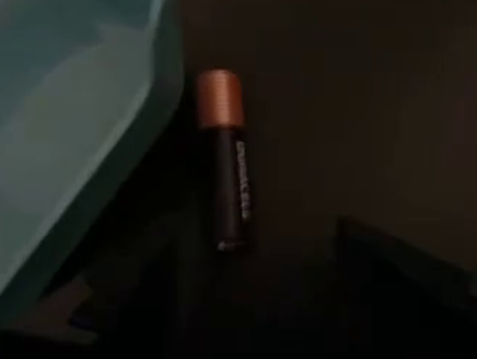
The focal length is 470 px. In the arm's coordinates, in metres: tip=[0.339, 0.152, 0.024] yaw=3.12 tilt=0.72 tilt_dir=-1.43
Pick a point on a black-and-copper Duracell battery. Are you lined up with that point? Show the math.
Black-and-copper Duracell battery: pixel (227, 187)
Going straight down, the gripper lands at: (260, 249)
Gap right in the image ≈ -0.008 m
Gap up in the image ≈ 0.016 m
Image right, in the arm's axes = (cos(yaw), sin(yaw)) = (cos(3.12), sin(3.12)) = (-1.000, 0.022)
Image up, in the arm's axes = (-sin(yaw), cos(yaw)) = (-0.022, -1.000)
Move = gap right × image right + gap up × image up = -0.008 × (-1.000, 0.022) + 0.016 × (-0.022, -1.000) = (0.008, -0.016) m
Goal = tip + move = (0.339, 0.152) + (0.008, -0.016) = (0.347, 0.136) m
Length of the move = √(0.008² + (-0.016)²) = 0.018 m
Lined up (within 0.02 m)? 0.018 < 0.02, so yes
